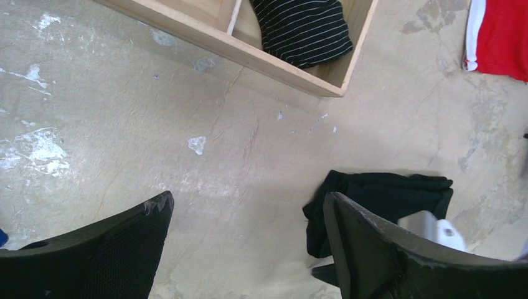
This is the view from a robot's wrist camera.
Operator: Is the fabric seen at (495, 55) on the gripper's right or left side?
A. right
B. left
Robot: A.
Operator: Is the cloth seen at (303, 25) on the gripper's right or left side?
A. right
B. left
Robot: A.
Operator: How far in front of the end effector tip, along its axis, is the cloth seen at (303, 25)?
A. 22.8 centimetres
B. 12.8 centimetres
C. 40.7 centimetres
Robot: B.
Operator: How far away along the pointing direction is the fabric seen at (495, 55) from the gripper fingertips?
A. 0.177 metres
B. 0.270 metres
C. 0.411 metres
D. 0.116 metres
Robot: B.
